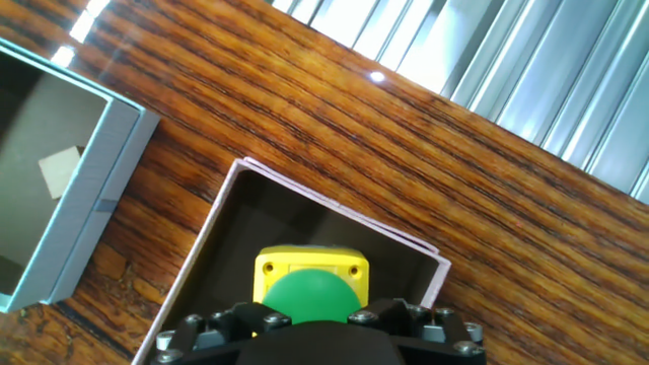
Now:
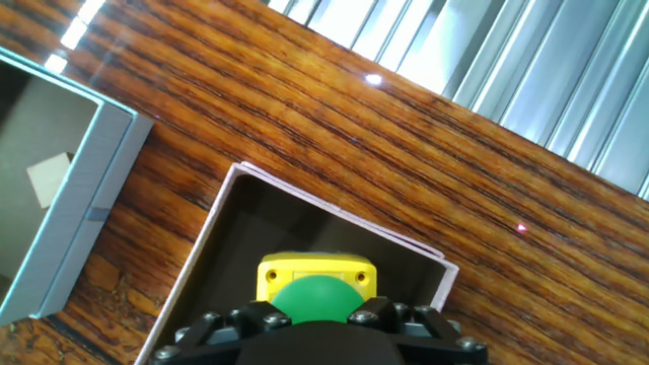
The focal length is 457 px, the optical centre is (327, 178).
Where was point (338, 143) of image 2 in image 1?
[338, 140]
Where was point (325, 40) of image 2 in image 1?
[327, 39]
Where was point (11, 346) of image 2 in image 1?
[22, 330]
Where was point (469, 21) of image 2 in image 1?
[469, 20]
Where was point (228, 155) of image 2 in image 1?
[232, 150]
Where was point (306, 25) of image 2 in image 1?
[309, 25]
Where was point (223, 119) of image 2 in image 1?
[227, 115]
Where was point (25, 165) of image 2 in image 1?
[37, 158]
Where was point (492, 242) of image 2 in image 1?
[486, 239]
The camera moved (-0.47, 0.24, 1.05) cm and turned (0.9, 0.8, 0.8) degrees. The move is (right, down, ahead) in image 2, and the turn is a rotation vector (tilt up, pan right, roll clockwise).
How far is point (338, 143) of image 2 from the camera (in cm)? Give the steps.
Match in image 1: (338, 140)
Lens distortion: small
Without the rotation = (338, 140) rotated by (-0.9, -0.8, -0.8) degrees = (331, 147)
Disparity in x = 331 - 338 = -7 px, too small to triangulate
Estimated depth ≈ 34.2 cm
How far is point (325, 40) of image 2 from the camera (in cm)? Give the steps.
Match in image 1: (327, 39)
Lens distortion: small
Without the rotation = (327, 39) rotated by (-0.9, -0.8, -0.8) degrees = (319, 47)
Disparity in y = 47 - 40 = 7 px, too small to triangulate
Estimated depth ≈ 34.7 cm
